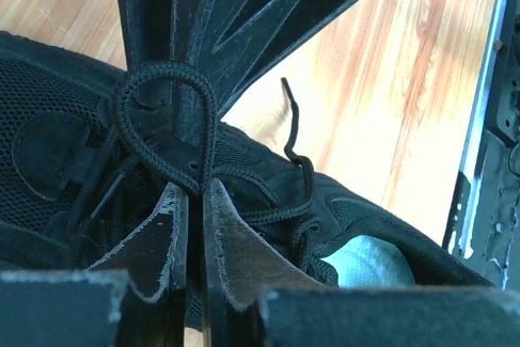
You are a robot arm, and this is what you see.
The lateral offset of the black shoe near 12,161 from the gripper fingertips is 2 inches left.
